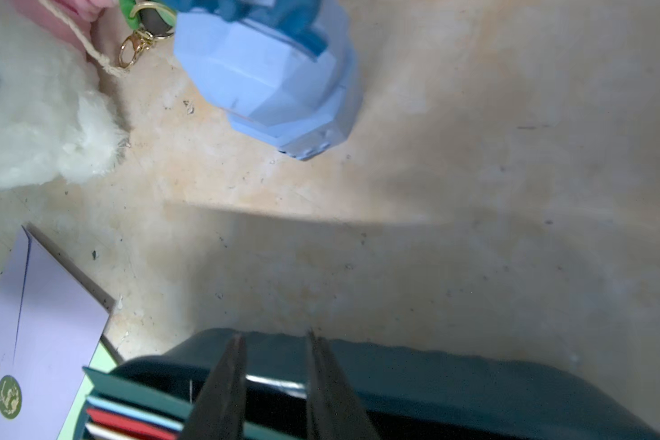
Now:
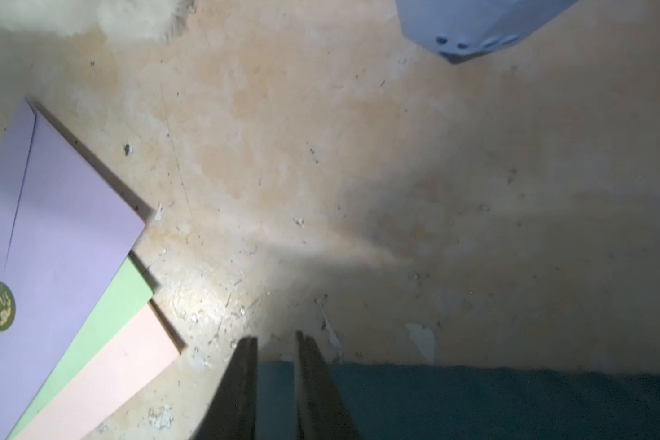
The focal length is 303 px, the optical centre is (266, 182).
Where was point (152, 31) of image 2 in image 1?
[98, 169]
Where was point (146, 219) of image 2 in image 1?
[110, 308]
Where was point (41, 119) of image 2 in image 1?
[32, 239]
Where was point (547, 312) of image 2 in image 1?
[415, 349]
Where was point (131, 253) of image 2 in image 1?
[102, 337]
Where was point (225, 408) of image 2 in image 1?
on the gripper
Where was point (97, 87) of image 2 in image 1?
[71, 209]
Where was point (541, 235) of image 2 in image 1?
[395, 284]
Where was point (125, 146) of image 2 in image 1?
[93, 252]
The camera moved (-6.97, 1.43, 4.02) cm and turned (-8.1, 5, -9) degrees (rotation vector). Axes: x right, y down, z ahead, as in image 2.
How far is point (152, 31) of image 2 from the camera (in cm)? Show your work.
In image 1: (98, 169)
Lens distortion: small, but non-square pixels can throw off triangulation
Depth by eye ≈ 15.2 cm
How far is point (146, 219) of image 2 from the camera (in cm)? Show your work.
In image 1: (110, 308)
Lens distortion: small, but non-square pixels can throw off triangulation
Depth by eye ≈ 17.1 cm
